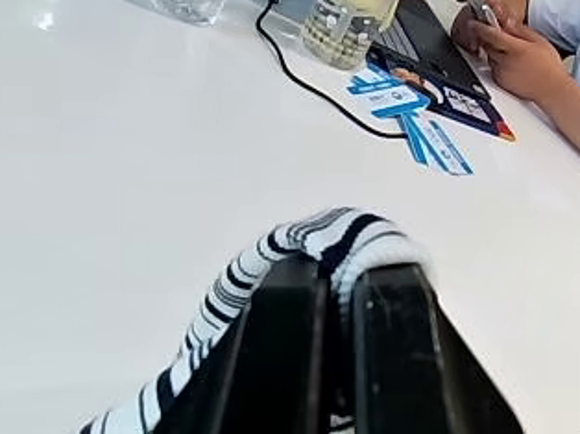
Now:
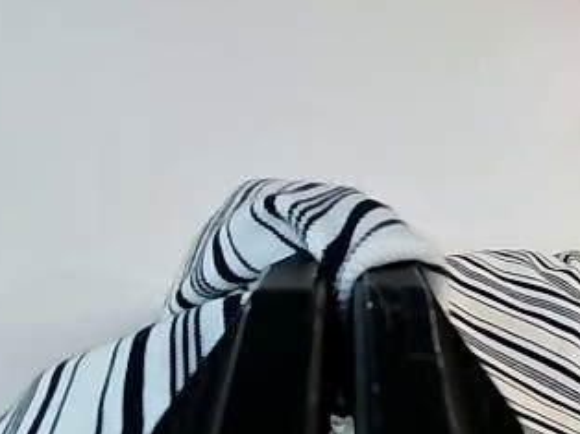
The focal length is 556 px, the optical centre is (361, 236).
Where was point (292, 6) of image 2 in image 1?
hidden
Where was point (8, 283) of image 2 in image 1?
out of view
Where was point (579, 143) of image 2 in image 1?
out of view
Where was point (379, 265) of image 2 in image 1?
on the gripper
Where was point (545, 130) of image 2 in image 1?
out of view
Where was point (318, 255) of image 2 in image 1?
on the gripper
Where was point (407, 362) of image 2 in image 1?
on the gripper
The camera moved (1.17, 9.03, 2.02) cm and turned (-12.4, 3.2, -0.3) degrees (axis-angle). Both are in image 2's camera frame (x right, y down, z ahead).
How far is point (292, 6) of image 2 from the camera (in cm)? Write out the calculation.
In image 1: hidden, so can't triangulate
Depth by eye ≈ 34.5 cm
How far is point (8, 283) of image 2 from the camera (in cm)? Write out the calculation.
In image 1: out of view, so can't triangulate
Depth by eye ≈ 17.5 cm
